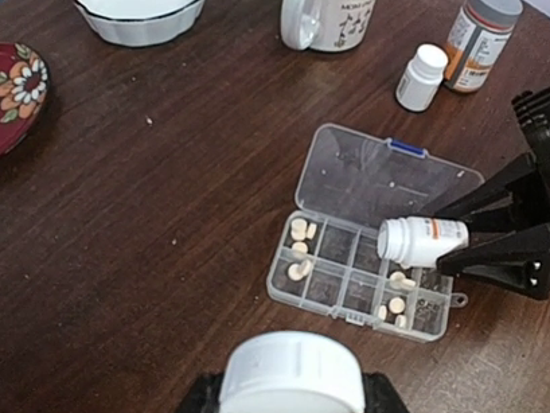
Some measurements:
(1) If the camera pans right, will the grey cap at pixel x=494, y=3 drift toward the middle of the frame?
Solution: yes
(2) Suppose the lens faces north horizontally: is the grey cap at pixel x=494, y=3 more to the east or west of the image centre?
Solution: east
(3) Pulling the white bottle at pixel x=425, y=70 toward the side edge of the photo it's closest to: right or left?
Solution: right
